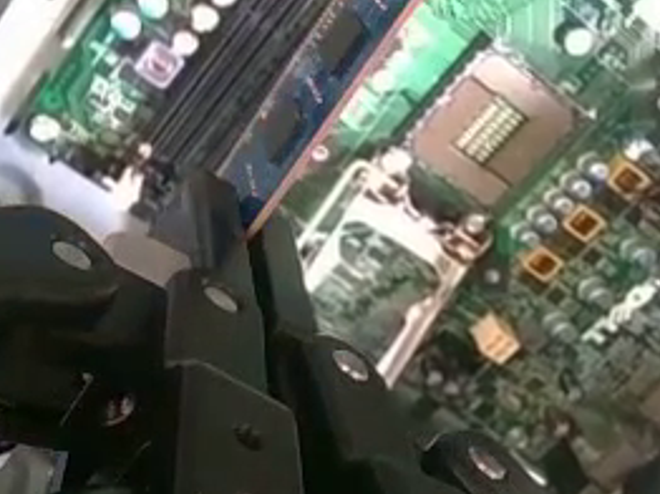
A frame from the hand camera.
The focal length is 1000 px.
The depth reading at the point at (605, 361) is 36.7 centimetres.
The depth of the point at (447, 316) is 34.8 centimetres.
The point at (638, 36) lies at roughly 31.1 centimetres from the camera.
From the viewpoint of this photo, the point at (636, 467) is 35.0 centimetres away.
